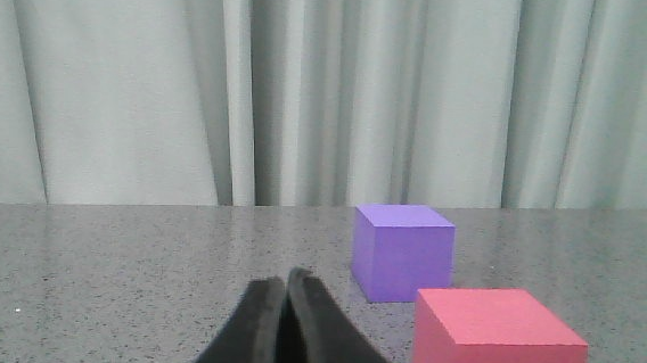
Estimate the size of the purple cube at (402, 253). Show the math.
Physical size ≈ 8.0 cm
Edge pixels: (353, 253), (452, 253)
Size in the image = 452 − 353 = 99 px
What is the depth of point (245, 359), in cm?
8.2
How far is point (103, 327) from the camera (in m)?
0.370
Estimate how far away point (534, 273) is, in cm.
48.3
